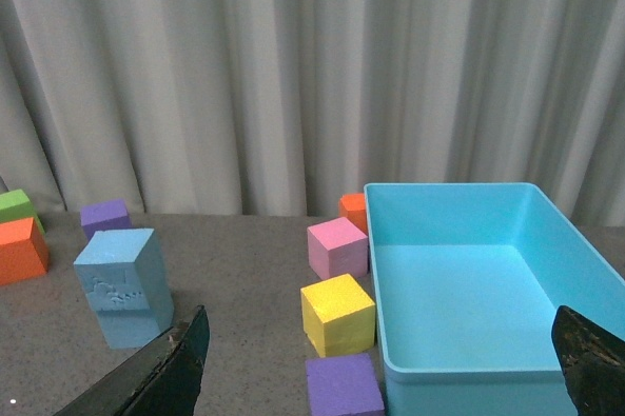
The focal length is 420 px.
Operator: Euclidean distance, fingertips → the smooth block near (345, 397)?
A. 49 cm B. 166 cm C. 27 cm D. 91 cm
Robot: C.
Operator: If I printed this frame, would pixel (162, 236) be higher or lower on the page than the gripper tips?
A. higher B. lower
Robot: A.
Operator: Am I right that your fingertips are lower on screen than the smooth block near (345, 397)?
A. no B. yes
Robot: A.
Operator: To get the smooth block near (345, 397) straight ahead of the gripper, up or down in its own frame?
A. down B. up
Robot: A.
